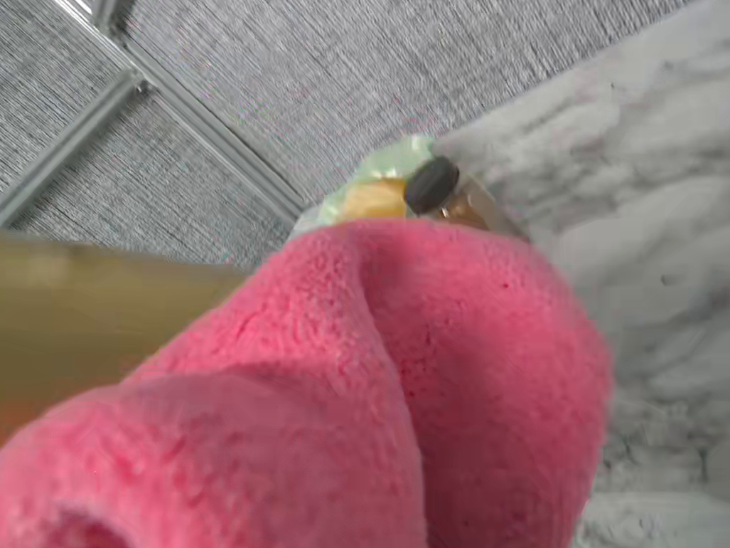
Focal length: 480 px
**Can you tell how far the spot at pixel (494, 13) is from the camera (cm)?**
52.3 cm

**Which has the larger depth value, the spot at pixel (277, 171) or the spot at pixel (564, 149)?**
the spot at pixel (277, 171)

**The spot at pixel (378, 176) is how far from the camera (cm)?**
59.1 cm

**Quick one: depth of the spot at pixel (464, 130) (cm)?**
63.6 cm

